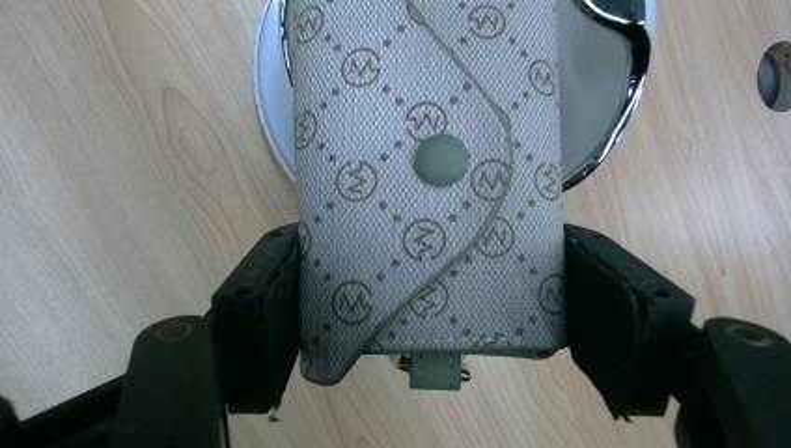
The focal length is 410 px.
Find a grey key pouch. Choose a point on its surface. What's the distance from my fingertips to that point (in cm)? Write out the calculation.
Where the fingertips would meet: at (426, 247), depth ≈ 11.2 cm
Grey key pouch: at (430, 178), depth ≈ 7.3 cm
Ahead = object depth − fingertip depth = 7.3 − 11.2 = -3.9 cm
Right of the fingertips ≈ -0.3 cm
Down from the fingertips ≈ -1.5 cm
Straight-line distance = √(ahead² + right² + down²) = √((-3.9)² + (-0.3)² + (-1.5)²) = 4.2 cm
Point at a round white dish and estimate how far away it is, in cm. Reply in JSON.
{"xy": [607, 84], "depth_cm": 13.6}
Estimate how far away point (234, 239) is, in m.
0.210
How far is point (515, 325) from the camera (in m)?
0.075
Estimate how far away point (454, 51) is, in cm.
7.5
